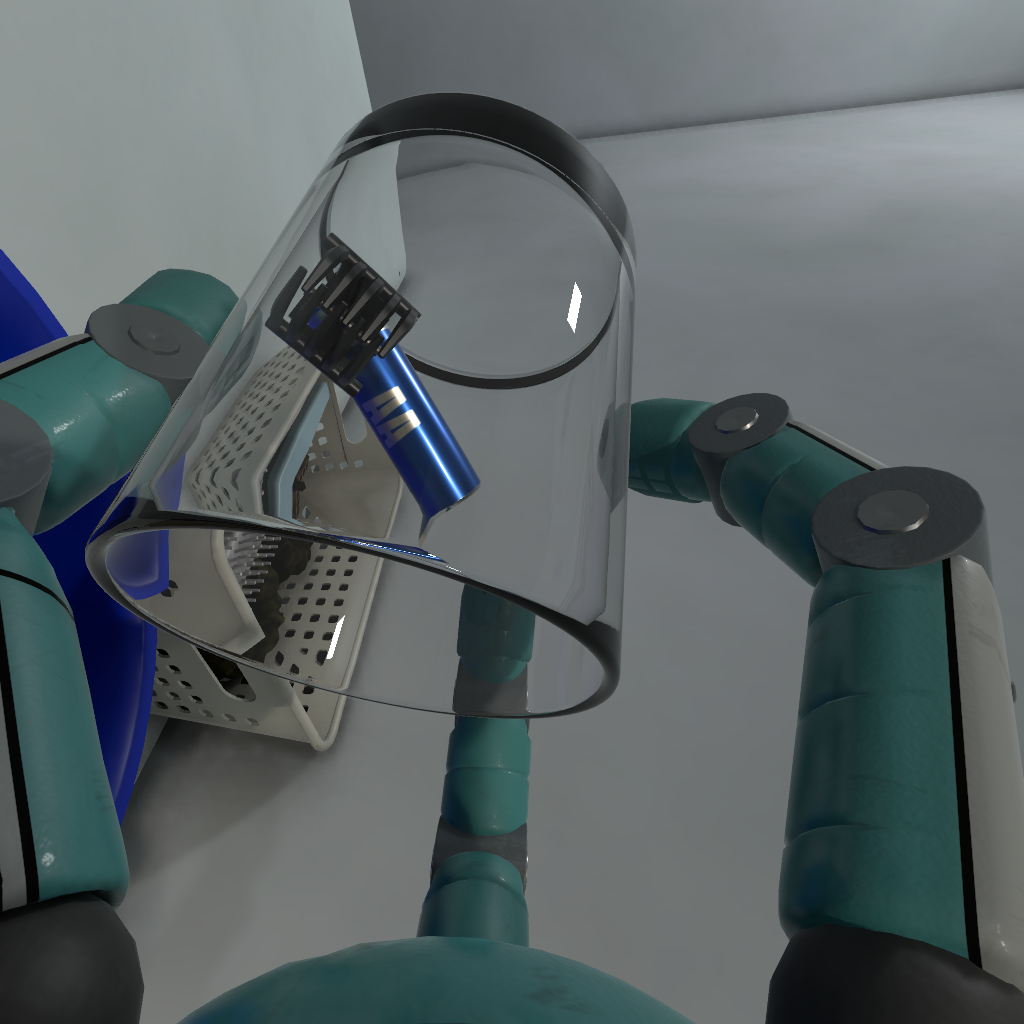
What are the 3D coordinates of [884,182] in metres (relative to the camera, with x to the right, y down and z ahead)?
(0.613, -0.542, 1.080)

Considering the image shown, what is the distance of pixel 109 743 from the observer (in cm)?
19.6

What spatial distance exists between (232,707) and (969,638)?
0.35m

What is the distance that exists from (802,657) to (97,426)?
38.6cm

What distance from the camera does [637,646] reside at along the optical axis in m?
0.40

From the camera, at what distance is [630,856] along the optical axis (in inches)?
12.09

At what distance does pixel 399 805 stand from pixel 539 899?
0.09m

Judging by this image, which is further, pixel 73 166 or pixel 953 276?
pixel 953 276

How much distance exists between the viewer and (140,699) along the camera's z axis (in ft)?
0.66

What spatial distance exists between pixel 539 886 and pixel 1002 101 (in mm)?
1899

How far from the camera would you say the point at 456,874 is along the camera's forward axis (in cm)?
11.6

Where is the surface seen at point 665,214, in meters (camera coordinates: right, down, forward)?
(0.252, -0.488, 1.076)

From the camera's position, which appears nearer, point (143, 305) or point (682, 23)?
point (143, 305)

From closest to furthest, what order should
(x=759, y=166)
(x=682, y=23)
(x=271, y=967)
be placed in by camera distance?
(x=271, y=967), (x=759, y=166), (x=682, y=23)

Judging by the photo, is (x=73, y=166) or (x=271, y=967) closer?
(x=271, y=967)

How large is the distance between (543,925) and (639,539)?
259 millimetres

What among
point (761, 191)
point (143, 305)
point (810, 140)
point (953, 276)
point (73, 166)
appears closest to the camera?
point (143, 305)

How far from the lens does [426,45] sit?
1527 millimetres

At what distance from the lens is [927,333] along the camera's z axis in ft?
2.19

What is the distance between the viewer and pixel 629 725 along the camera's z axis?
36.0 centimetres

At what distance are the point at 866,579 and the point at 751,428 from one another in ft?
0.12

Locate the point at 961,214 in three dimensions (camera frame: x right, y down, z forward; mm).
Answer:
(632, -419, 923)

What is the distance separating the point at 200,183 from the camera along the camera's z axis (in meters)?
0.45
